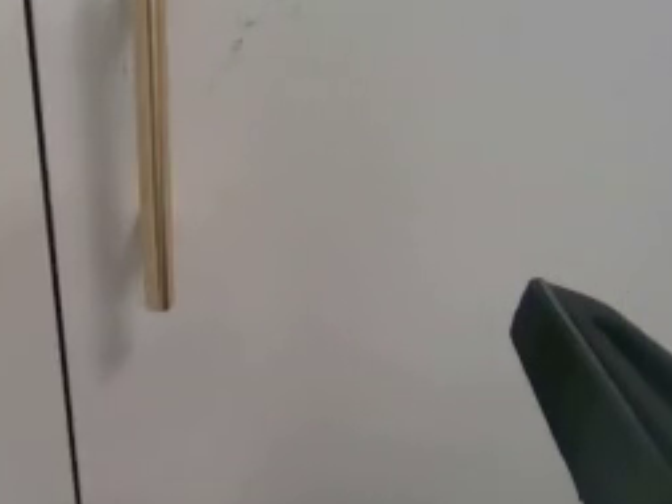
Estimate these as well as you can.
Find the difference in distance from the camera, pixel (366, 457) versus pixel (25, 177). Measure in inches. 4.5 inches.
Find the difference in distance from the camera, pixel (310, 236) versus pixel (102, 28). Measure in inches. 2.4 inches.
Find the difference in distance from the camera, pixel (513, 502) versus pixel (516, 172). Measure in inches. 3.9 inches.
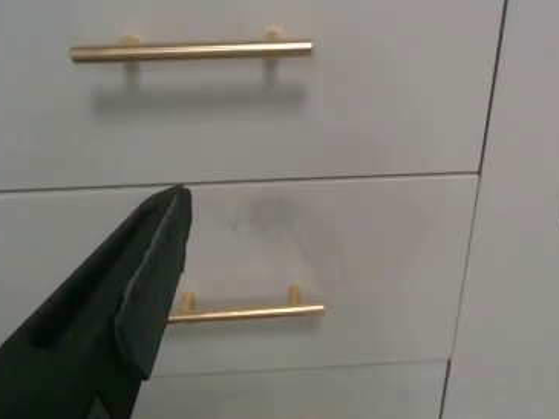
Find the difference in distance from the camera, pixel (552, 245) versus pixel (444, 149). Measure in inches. 2.4 inches.
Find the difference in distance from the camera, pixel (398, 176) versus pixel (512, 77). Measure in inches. 2.1 inches.
